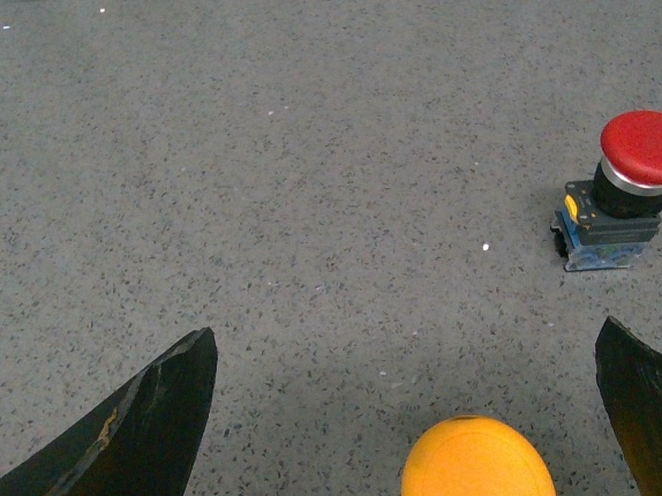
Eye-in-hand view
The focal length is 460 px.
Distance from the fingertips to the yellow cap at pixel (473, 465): four centimetres.
